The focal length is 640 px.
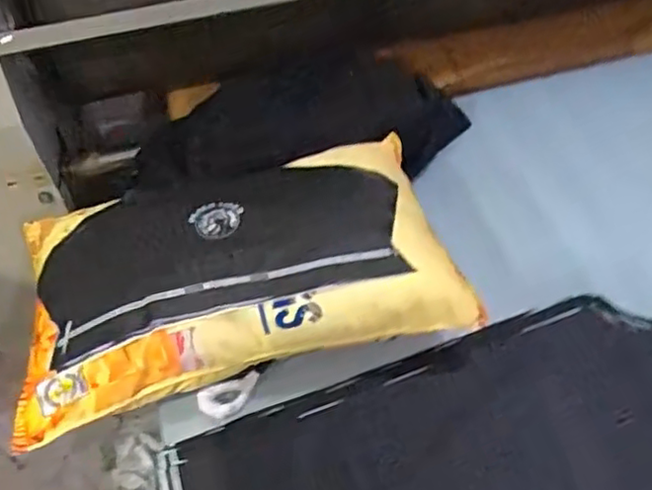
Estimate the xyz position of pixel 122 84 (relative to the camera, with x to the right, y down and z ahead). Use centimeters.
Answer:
(-35.2, -27.9, 111.8)

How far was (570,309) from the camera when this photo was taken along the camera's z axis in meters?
0.790

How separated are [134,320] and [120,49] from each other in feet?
1.677

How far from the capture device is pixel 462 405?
0.729 meters

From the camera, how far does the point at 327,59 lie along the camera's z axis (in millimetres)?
1080

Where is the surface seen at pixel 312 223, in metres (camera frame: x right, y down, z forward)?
(-0.015, -0.024, 0.729)

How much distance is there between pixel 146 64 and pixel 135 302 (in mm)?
528

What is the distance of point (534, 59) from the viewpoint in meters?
1.178

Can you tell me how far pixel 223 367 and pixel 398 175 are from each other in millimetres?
306

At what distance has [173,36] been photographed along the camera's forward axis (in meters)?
0.959

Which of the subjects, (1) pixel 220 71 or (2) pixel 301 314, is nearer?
(2) pixel 301 314

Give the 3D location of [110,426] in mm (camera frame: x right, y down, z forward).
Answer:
(-482, 405, 1439)

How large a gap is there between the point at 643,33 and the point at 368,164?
726 mm

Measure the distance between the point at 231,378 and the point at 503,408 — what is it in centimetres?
31.0

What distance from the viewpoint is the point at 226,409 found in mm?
734

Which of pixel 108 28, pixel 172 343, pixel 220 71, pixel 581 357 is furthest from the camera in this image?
pixel 220 71

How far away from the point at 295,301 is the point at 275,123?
602 mm

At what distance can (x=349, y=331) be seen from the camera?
69.4 centimetres

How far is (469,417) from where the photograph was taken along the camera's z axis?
720 mm

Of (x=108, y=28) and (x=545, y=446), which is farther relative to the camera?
(x=108, y=28)

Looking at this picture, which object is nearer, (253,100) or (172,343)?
(172,343)

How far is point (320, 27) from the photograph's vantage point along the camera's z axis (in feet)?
3.296

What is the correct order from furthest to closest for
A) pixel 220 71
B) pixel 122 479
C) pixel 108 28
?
pixel 122 479 → pixel 220 71 → pixel 108 28
